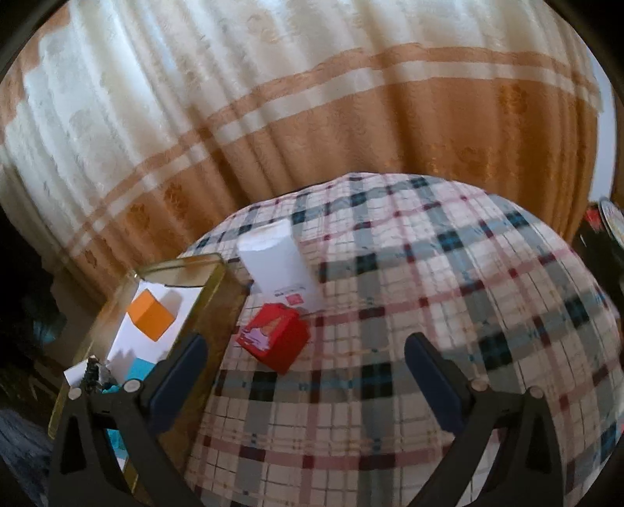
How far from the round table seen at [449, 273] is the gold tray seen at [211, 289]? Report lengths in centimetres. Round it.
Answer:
20
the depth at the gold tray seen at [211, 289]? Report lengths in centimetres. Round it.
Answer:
19
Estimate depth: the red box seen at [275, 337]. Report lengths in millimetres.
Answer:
152
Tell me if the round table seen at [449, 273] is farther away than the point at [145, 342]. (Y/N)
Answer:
N
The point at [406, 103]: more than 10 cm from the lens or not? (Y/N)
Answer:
Y
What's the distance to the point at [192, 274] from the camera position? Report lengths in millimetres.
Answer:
259
